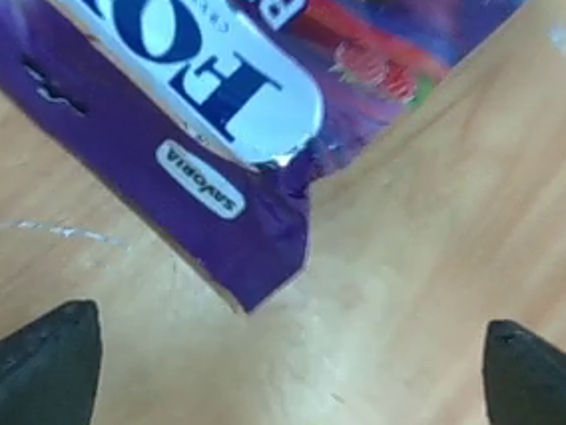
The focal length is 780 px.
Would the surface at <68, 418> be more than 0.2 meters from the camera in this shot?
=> Nope
